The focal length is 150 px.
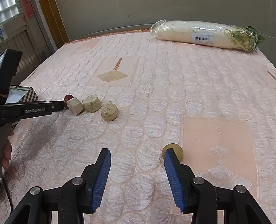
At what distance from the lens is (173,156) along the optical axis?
10.3cm

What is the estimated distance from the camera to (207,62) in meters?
0.295

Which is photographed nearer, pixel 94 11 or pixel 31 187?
pixel 31 187

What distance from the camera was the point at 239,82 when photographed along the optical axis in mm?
232

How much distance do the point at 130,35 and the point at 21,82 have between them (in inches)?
18.16

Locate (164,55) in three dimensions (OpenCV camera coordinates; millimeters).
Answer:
(67, -142, 344)

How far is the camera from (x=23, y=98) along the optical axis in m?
0.269

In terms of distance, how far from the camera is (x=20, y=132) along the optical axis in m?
0.238

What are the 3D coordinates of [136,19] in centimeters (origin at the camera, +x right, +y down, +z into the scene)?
(-0.7, -46.0, 62.8)

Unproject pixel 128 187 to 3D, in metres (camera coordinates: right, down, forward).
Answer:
(-0.010, 0.083, 0.146)

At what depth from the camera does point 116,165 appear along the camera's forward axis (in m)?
0.167

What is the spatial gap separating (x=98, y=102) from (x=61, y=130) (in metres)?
0.081

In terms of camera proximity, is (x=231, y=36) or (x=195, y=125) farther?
(x=231, y=36)

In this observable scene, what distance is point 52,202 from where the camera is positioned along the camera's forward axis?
2.33 inches

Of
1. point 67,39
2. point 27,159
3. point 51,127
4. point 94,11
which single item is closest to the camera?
point 27,159

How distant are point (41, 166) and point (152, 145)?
169 mm

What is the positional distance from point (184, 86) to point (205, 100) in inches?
1.94

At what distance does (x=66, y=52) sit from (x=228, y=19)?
750mm

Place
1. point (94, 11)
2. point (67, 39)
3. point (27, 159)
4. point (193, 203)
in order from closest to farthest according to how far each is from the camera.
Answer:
point (193, 203), point (27, 159), point (94, 11), point (67, 39)

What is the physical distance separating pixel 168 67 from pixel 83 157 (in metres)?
0.243

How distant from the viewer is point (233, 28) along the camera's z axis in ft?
0.930

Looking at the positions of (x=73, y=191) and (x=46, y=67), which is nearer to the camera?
(x=73, y=191)

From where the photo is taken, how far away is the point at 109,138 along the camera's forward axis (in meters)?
0.197
